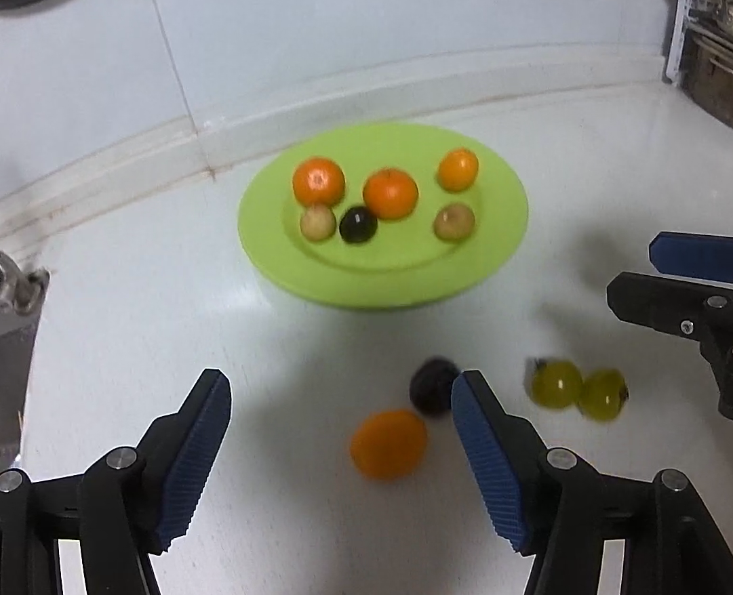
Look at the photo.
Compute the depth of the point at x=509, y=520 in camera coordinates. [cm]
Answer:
I'd say 7.1 cm.
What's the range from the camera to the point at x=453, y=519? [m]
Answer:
Estimated at 0.175 m.
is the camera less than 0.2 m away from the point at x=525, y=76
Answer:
no
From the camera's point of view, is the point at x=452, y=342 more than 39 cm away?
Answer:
no
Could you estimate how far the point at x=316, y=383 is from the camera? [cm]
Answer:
The camera is 22.9 cm from the point at x=316, y=383.
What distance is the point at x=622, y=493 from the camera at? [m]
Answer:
0.069 m from the camera.
